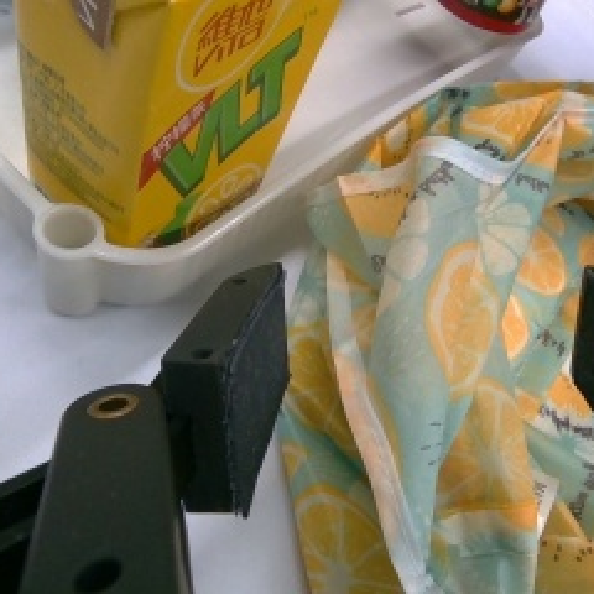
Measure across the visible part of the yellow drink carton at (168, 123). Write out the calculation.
Actual size ≈ 7.2 cm
Edge pixels: (25, 123), (285, 123)
Apparent size = 285 - 25 = 260 px
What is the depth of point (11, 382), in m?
0.15
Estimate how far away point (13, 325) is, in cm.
15.9
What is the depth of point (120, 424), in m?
0.06
